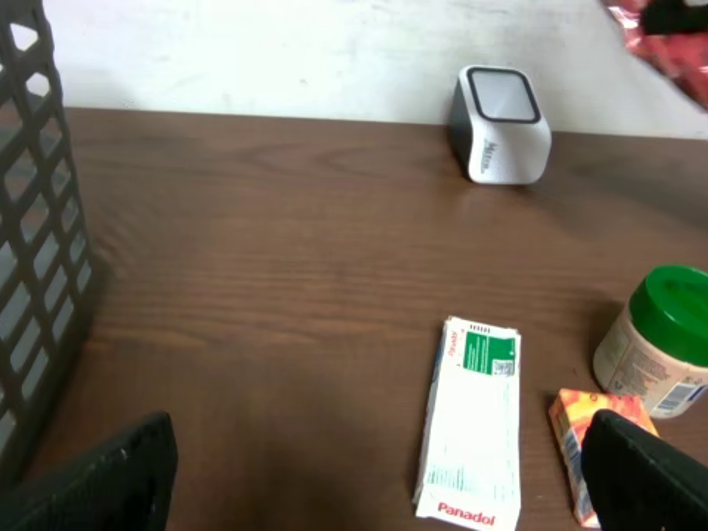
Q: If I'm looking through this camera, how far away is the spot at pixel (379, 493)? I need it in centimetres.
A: Approximately 26.4 cm.
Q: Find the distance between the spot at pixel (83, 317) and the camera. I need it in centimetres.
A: Approximately 31.2 cm.
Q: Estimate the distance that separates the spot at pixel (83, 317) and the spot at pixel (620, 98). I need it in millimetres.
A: Approximately 659 mm.
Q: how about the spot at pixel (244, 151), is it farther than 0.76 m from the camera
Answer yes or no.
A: No.
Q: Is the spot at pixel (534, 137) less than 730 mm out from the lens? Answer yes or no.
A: Yes.
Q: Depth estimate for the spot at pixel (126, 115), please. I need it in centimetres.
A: Approximately 56.6 cm.
